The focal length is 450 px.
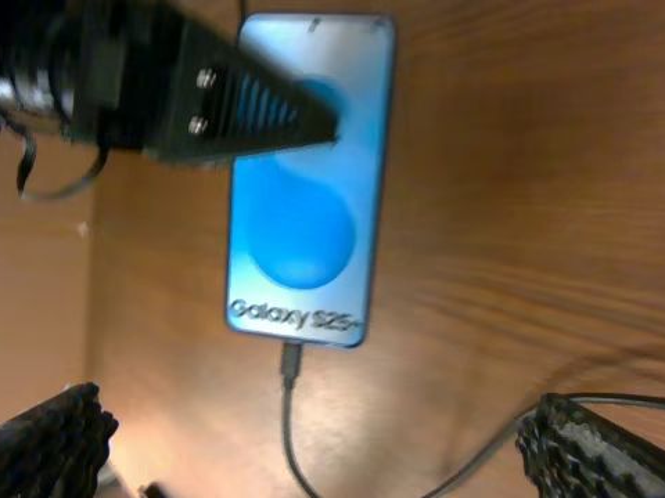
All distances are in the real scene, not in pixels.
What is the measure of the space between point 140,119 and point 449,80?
0.18m

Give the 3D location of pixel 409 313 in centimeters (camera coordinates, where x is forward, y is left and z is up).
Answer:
(29.6, -5.0, -4.2)

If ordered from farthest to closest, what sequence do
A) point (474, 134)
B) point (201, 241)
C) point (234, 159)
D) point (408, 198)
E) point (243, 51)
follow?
1. point (201, 241)
2. point (408, 198)
3. point (474, 134)
4. point (234, 159)
5. point (243, 51)

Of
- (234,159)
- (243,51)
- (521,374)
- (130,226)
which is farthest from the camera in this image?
(130,226)

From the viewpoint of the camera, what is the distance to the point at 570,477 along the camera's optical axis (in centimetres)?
8.2

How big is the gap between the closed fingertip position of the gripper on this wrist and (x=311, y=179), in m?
0.14

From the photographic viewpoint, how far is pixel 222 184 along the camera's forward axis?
479 mm

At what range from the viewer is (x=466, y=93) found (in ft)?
0.89

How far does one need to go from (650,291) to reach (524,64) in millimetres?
132

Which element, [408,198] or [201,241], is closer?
[408,198]

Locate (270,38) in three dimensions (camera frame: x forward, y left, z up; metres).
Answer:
(0.209, 0.029, 0.099)

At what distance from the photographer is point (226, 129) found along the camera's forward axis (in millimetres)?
204

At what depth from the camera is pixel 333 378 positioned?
0.35 meters

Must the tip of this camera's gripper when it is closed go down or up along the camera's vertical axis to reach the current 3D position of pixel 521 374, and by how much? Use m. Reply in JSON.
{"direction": "down", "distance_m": 0.032}

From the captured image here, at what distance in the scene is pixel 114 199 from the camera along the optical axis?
2.436 ft

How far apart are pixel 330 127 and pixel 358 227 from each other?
4.7cm

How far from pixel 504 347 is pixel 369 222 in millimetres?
109

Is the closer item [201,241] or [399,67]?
[399,67]

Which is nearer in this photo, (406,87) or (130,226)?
(406,87)

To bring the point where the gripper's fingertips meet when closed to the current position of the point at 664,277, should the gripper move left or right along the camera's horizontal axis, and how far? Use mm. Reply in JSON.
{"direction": "right", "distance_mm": 147}

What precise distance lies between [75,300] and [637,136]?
89.2 centimetres

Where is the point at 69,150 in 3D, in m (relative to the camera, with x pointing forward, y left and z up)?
(0.792, 0.473, 0.178)

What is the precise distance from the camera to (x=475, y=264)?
26.3 cm

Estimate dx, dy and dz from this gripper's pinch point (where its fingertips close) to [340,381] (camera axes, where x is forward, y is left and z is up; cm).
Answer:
(24.6, -0.8, -6.6)

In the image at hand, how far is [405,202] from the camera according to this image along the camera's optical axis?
0.988ft

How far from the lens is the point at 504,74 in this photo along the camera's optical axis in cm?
25.3

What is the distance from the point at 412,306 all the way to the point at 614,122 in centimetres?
15.0
